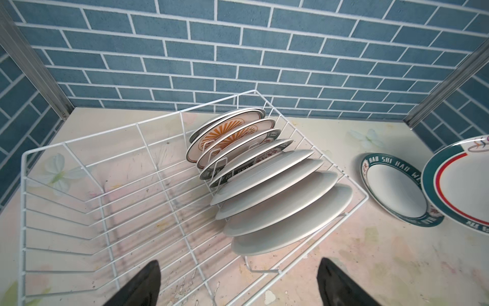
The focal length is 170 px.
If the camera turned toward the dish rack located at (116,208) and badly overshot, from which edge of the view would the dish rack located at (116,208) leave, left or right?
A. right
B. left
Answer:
A
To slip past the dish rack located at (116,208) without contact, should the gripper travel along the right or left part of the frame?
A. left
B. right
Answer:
B
